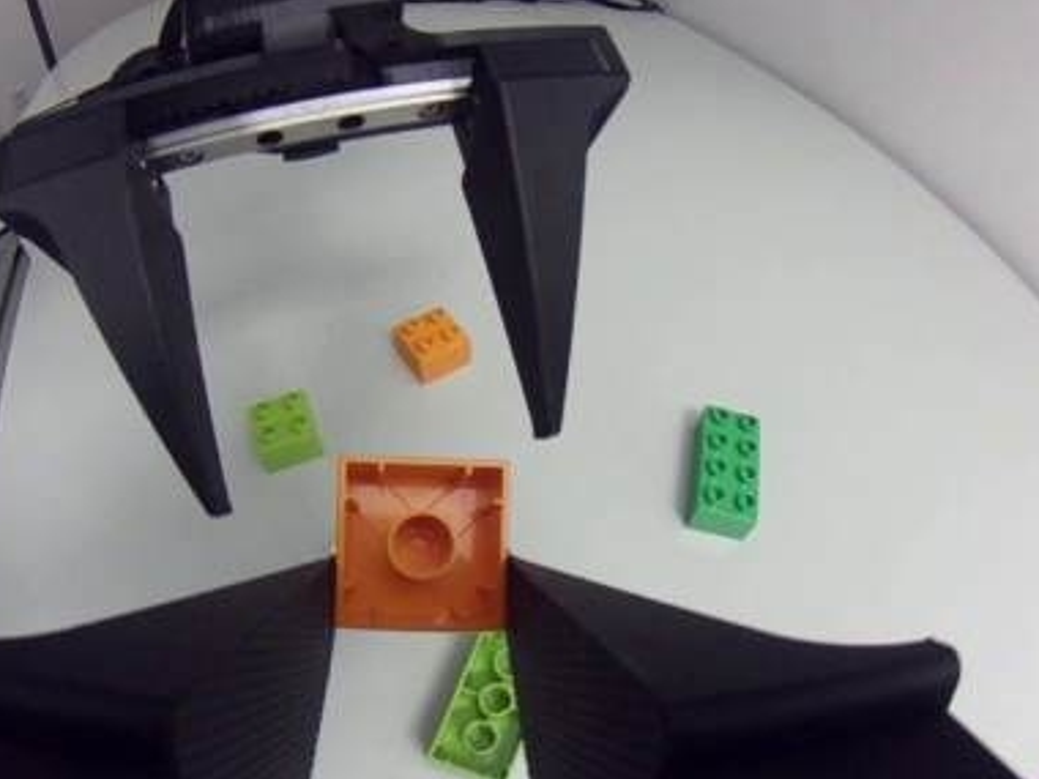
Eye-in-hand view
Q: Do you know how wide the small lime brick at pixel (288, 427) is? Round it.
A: Roughly 3 cm
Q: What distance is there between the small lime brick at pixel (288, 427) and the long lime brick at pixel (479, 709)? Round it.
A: Roughly 16 cm
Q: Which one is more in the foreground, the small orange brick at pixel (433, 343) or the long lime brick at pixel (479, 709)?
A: The long lime brick
